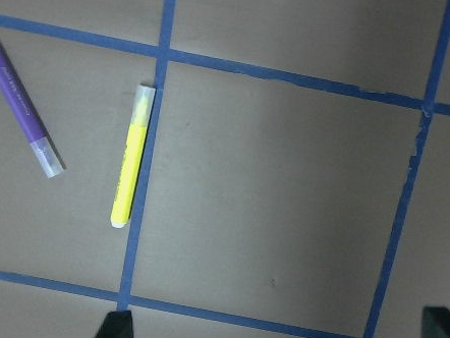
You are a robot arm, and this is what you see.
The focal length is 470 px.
I want to know the distance between the gripper fingertips and the purple pen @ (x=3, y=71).
A: 6 inches
B: 14 inches
C: 4 inches
D: 9 inches
-> B
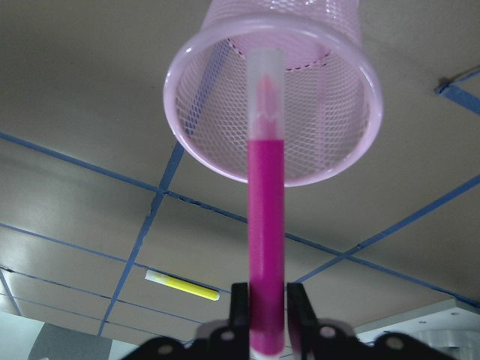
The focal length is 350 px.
I want to know the distance between the gripper fingertips and the pink pen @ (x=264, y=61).
A: 4 inches
B: 3 inches
C: 9 inches
D: 6 inches
-> A
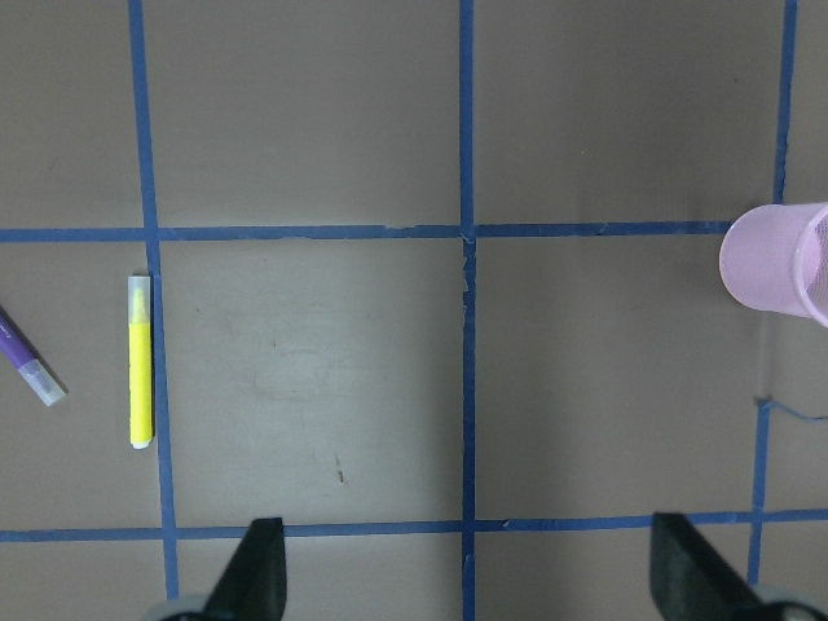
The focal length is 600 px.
I want to know the distance between the gripper fingertips and the purple pen.
A: 32 inches
B: 17 inches
-> B
